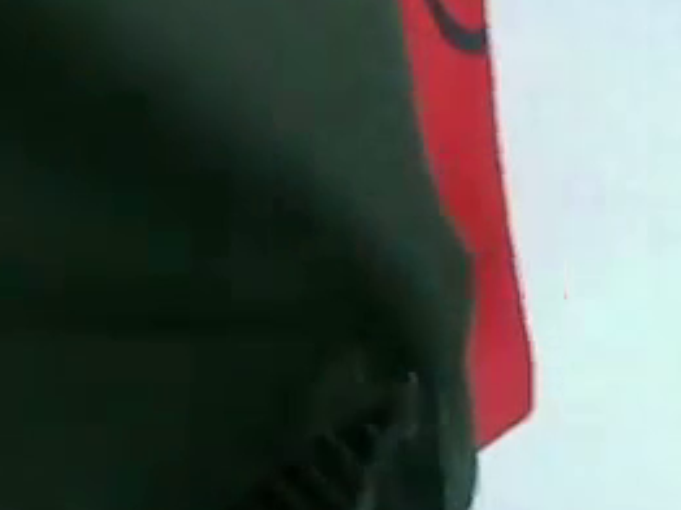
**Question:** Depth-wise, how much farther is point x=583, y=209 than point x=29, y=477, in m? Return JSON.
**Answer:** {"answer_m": 0.044}

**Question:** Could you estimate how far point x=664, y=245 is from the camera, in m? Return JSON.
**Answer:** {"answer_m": 0.196}

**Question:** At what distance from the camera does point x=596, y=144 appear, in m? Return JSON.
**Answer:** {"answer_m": 0.192}

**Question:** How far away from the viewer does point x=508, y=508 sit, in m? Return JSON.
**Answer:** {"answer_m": 0.198}

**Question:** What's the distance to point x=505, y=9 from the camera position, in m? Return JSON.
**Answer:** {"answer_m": 0.188}

